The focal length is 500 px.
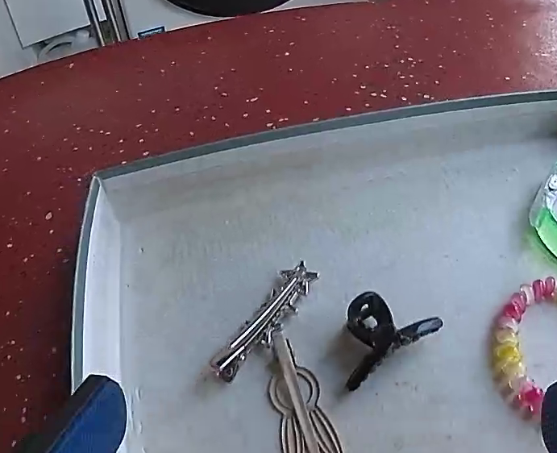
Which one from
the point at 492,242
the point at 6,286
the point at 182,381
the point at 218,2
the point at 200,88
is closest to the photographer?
the point at 182,381

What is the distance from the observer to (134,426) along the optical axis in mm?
185

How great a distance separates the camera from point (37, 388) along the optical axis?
0.20 meters

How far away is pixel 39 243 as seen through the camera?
26.0cm

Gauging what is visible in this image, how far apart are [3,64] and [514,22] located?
967 millimetres

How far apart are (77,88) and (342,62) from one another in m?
0.21

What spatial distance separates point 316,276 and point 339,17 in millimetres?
267

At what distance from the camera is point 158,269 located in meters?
0.23

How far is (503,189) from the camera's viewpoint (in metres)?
0.24

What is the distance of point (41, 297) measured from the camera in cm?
23.6

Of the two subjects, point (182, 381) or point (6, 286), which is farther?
point (6, 286)

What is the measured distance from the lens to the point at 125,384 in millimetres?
198

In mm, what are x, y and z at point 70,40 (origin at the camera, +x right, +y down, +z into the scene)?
(-513, -447, 1076)

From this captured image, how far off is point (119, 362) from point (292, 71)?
230 millimetres

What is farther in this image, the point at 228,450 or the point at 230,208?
the point at 230,208

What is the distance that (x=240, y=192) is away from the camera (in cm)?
25.5

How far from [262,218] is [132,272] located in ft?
0.23

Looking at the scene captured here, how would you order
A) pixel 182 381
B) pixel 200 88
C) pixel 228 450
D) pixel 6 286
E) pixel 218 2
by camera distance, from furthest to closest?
pixel 218 2 > pixel 200 88 > pixel 6 286 > pixel 182 381 > pixel 228 450

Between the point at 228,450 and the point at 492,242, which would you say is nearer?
the point at 228,450

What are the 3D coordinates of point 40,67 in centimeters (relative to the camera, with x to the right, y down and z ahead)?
(-21.7, -14.2, 39.7)

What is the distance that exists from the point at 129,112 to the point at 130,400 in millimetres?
208

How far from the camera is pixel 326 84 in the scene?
12.82 inches

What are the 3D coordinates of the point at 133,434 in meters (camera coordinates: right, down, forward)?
(-0.060, 0.083, 0.182)
